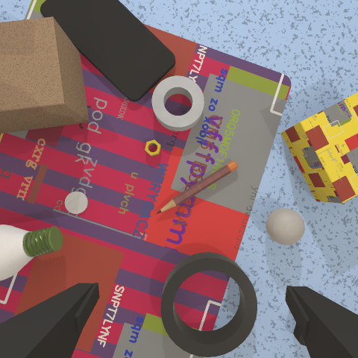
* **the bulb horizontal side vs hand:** left
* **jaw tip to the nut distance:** 20.6 centimeters
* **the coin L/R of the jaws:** left
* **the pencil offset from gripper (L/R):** right: 0.8 centimeters
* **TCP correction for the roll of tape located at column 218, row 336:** right: 2.7 centimeters and down: 16.4 centimeters
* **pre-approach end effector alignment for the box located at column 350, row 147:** right: 15.7 centimeters and up: 3.7 centimeters
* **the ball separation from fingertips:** 18.2 centimeters
